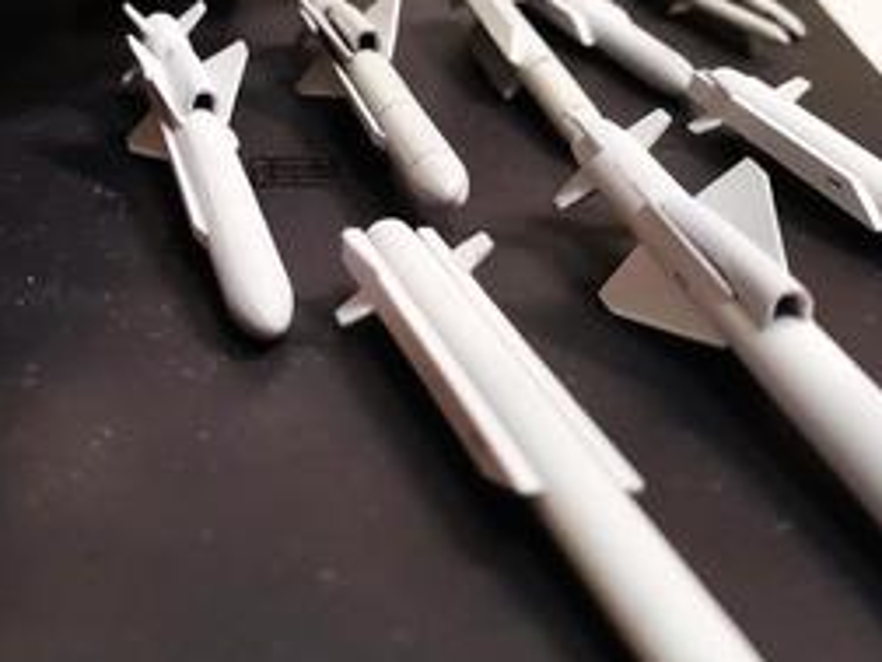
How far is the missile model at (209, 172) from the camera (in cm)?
17.0
